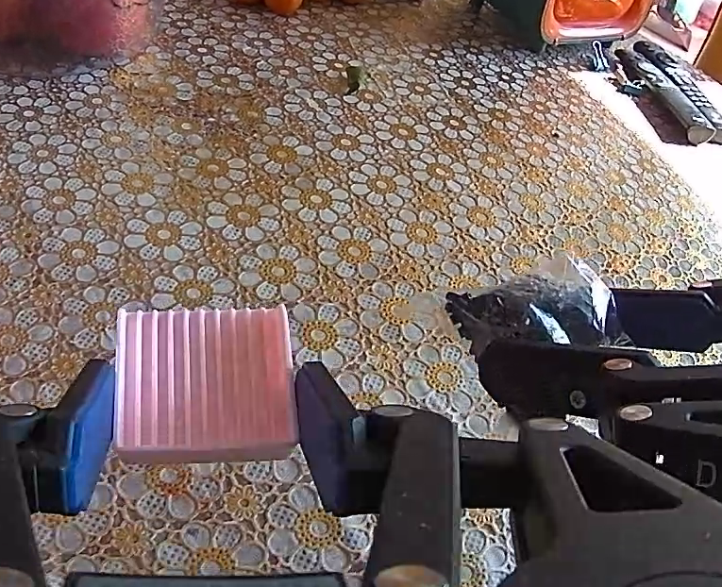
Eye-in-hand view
Question: Length of the straight line joining the surface at <682, 62> and the surface at <193, 414>?
Answer: 77.7cm

Question: How much depth separates the surface at <193, 414> from the surface at <654, 283>?
Answer: 30.9cm

Question: Which is farther from the spot the photo was taken from, the surface at <682, 62> or the surface at <83, 134>?
Answer: the surface at <682, 62>

Question: Of the surface at <354, 39> and the surface at <222, 392>, which sits deeper in the scene?
Answer: the surface at <354, 39>

